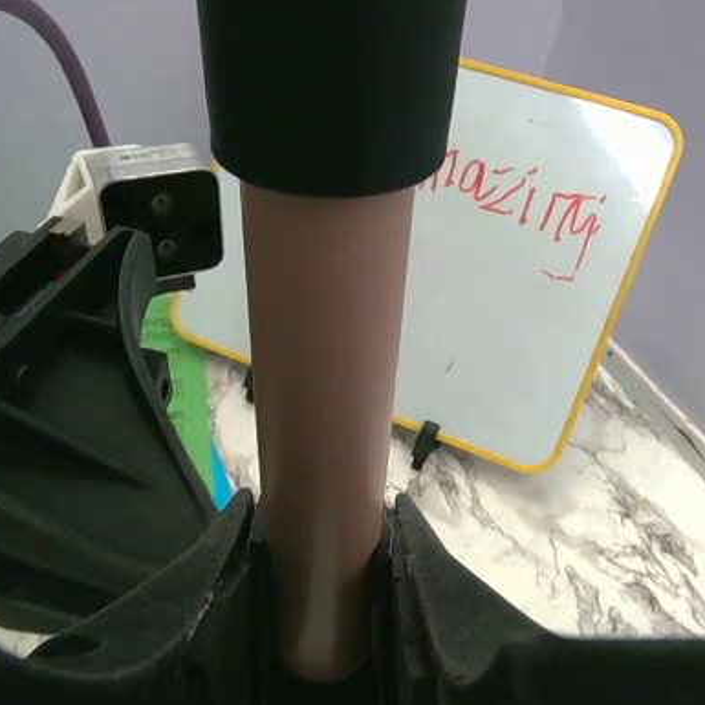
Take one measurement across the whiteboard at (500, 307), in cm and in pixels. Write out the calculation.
True span ~ 27.6 cm
Edge pixels: (451, 444), (578, 91)
Span in pixels = sqrt((578 - 451)**2 + (444 - 91)**2) = 375 px
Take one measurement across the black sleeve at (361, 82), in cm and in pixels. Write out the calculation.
True span ~ 2.6 cm
Edge pixels: (206, 82), (453, 82)
Span in pixels = 453 - 206 = 247 px
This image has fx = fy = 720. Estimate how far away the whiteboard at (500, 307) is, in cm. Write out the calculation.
Distance = focal length * true span / span in pixels = 720 * 27.6 / 375 = 53.0 cm
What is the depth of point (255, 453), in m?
0.564
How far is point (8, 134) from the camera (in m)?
0.600
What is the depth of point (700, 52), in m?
0.578
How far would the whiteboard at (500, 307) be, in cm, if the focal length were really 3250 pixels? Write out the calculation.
Distance = focal length * true span / span in pixels = 3250 * 27.6 / 375 = 239.2 cm
